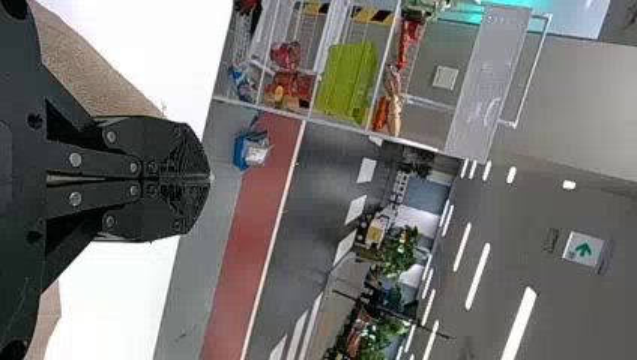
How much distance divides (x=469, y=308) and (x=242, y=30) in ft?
20.149

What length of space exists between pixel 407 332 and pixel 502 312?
771.3 centimetres

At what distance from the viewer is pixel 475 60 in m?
1.480

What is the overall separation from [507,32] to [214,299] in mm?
2593

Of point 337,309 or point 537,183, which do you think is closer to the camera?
point 537,183

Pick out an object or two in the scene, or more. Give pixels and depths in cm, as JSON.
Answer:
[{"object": "green arrow sign", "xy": [585, 246], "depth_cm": 251.6}]

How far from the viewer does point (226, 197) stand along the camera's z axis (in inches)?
89.62

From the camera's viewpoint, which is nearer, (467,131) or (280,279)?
(467,131)

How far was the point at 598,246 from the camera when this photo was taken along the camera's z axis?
249.5 centimetres

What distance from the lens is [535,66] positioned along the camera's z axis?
1.806 meters

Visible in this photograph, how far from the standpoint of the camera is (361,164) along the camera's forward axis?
6.680 metres

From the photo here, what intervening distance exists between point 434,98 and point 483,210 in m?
6.010

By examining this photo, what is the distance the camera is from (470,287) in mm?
6316

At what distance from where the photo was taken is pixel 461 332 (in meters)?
5.880

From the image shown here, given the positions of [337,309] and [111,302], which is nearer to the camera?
[111,302]

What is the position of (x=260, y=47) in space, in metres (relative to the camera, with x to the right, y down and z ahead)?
(-0.330, -0.750, 1.848)

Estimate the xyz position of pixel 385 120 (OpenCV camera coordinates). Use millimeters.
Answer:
(293, -255, 1432)

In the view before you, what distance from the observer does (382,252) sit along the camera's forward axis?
897.4 centimetres
